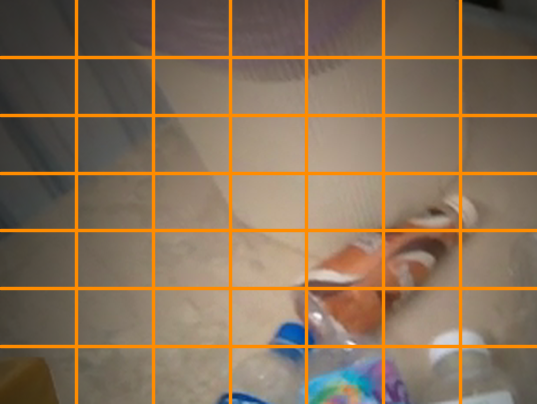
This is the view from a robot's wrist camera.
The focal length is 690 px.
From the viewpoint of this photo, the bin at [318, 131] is four hundred seventy-seven millimetres away.
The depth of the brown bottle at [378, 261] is five hundred three millimetres.
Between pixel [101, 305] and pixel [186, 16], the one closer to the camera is pixel [186, 16].
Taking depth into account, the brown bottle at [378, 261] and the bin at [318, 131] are one hundred seven millimetres apart.
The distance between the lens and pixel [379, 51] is four hundred fifty-one millimetres.
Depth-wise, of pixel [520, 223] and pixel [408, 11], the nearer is pixel [408, 11].
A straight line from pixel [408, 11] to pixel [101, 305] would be three hundred eighty millimetres long.
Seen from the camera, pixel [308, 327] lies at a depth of five hundred twelve millimetres.
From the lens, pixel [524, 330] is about four hundred forty millimetres away.
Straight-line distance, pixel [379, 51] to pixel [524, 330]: two hundred seven millimetres.
